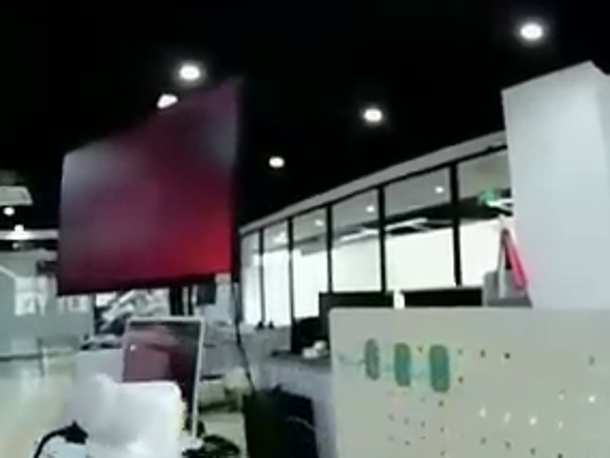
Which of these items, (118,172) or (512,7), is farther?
(512,7)

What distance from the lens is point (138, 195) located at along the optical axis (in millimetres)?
850

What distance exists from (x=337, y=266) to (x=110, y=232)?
464.1cm

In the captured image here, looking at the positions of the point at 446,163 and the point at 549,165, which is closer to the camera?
the point at 549,165

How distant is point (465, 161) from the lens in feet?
13.258

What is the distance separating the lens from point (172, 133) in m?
0.821

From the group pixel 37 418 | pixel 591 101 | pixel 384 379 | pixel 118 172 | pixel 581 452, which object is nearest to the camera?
pixel 581 452

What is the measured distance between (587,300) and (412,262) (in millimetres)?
2384

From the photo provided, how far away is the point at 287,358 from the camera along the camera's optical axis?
9.523 feet

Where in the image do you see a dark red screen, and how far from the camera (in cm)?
(146, 197), 83.2 cm

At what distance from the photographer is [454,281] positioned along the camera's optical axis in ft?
13.119

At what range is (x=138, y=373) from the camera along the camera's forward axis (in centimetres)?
96.0

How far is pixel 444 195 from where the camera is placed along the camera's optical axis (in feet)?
13.901

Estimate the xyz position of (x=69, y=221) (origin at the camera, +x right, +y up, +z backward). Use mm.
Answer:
(-575, 38, -994)

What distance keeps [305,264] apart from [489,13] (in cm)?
382.4

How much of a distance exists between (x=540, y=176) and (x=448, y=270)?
67.79 inches

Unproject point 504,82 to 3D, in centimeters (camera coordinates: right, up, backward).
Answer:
(157.2, 127.0, -335.1)

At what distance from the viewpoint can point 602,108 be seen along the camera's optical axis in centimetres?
222.5
